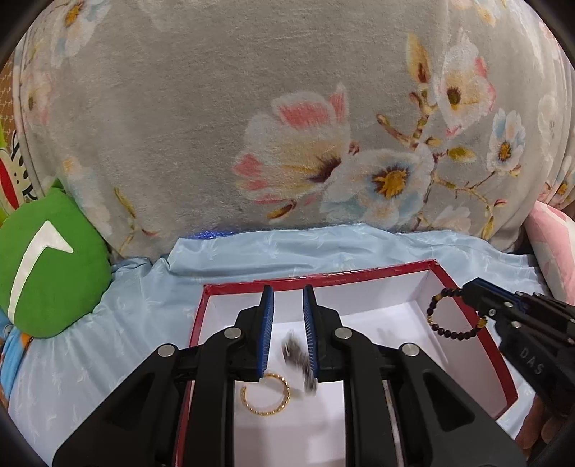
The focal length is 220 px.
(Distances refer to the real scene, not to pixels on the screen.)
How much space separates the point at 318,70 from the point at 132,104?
0.265m

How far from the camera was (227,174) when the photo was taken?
1.059ft

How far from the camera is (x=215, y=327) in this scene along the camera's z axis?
0.844 feet

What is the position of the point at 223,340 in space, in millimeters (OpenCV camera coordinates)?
(-23, 39, 72)

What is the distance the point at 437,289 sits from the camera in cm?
26.2

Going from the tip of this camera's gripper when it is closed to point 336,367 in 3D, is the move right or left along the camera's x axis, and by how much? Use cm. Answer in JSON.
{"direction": "right", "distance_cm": 1.7}

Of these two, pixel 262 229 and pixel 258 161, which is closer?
pixel 258 161

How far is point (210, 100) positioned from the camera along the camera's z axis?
24.0cm

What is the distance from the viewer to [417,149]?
0.979ft

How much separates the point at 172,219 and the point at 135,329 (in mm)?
206

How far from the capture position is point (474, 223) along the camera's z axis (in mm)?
399

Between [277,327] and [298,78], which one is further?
[277,327]

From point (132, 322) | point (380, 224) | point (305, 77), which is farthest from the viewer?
point (380, 224)

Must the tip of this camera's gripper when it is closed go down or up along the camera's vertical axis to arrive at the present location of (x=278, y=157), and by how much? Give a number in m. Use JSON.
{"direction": "up", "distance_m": 0.145}

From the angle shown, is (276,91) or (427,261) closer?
(276,91)

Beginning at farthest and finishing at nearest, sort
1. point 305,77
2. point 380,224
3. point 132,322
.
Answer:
point 380,224
point 132,322
point 305,77

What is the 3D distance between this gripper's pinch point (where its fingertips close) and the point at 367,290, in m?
0.194

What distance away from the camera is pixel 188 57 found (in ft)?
0.633

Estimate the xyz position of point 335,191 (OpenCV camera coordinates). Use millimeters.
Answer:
(79, -69, 357)

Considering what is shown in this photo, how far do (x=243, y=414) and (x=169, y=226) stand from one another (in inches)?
13.10

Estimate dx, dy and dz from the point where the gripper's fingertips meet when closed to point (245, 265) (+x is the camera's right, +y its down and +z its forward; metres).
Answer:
(-0.070, 0.019, 0.236)

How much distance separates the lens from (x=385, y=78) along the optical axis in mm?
226

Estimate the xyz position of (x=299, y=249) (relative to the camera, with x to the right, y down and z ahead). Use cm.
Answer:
(2.1, 2.8, 37.4)

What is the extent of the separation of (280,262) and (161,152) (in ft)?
0.866

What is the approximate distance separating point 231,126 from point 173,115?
0.289 feet

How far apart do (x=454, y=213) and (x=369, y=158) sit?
27.1cm

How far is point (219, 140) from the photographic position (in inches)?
11.13
